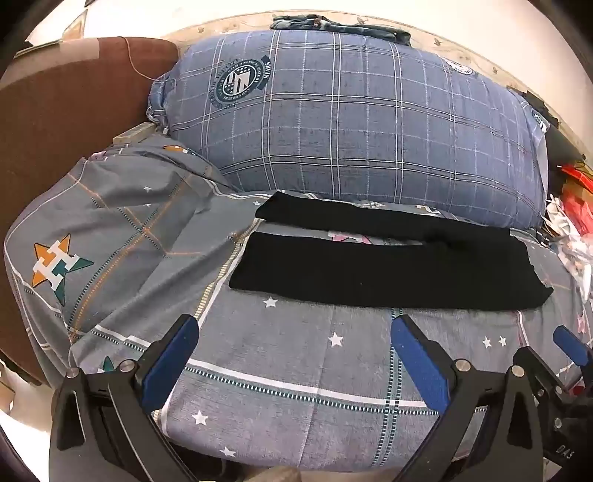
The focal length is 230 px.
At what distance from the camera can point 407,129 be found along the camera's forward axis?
444 mm

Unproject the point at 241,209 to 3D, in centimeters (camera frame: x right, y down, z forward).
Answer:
(-11.0, -8.1, 45.6)

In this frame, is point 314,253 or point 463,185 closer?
point 314,253

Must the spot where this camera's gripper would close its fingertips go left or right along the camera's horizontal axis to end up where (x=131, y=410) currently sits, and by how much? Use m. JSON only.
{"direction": "left", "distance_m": 0.047}

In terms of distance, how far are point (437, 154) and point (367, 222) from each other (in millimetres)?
299

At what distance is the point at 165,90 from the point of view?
1.585 feet

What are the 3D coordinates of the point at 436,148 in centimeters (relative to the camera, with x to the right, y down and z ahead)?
(34.9, -25.0, 44.7)

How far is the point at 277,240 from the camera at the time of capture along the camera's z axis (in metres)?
0.339

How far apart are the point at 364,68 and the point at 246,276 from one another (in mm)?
538

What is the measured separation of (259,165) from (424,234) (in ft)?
1.272

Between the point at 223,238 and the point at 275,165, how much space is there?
0.841 ft

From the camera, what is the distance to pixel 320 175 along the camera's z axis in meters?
0.511

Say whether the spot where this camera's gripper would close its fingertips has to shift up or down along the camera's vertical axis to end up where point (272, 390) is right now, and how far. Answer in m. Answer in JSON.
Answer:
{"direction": "down", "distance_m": 0.105}

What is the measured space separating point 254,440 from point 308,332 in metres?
0.134

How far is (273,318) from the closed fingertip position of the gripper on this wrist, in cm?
13.4

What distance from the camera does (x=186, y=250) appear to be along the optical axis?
34.9 cm

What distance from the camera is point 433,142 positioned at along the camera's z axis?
1.456ft

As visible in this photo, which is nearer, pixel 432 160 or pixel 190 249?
pixel 190 249

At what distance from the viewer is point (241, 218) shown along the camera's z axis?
0.425 m

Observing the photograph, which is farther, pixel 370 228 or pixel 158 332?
pixel 370 228

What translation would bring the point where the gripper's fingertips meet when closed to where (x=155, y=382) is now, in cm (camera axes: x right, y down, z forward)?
(-5.0, 1.3, -7.1)

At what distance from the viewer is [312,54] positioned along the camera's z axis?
1.331ft

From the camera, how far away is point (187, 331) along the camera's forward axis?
9.4 centimetres

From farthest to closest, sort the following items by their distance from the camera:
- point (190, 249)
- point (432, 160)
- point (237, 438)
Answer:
point (432, 160)
point (190, 249)
point (237, 438)

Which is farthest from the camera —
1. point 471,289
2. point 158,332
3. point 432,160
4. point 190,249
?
point 432,160

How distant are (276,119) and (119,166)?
361 millimetres

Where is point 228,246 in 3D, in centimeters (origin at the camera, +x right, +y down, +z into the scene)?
(-10.4, -0.3, 34.3)
